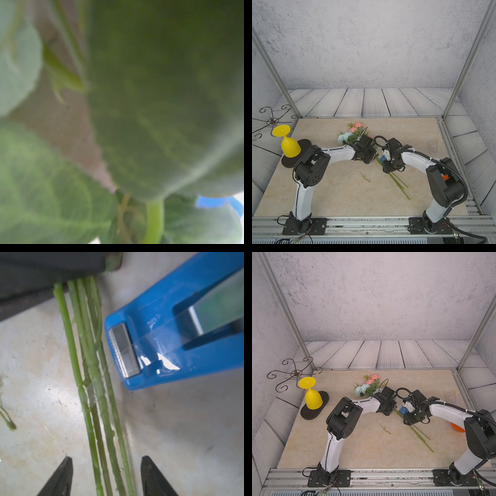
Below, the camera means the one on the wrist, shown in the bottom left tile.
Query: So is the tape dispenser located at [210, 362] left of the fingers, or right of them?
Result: Right.
